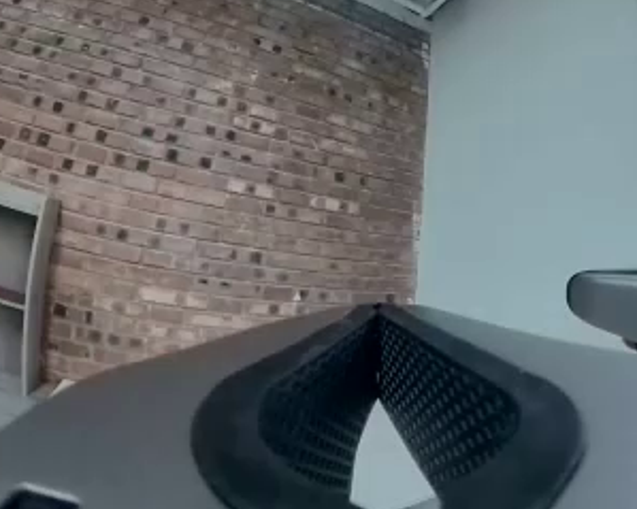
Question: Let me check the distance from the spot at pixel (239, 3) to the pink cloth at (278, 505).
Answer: I don't see the pink cloth anywhere in the frame.

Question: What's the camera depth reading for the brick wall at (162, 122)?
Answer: about 1.00 m

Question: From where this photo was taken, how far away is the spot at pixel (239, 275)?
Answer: about 1.14 m

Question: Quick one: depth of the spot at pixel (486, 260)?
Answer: about 1.08 m

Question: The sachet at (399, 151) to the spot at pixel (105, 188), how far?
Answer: I can't see the sachet here.

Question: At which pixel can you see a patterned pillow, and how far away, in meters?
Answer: There isn't a patterned pillow in this view.

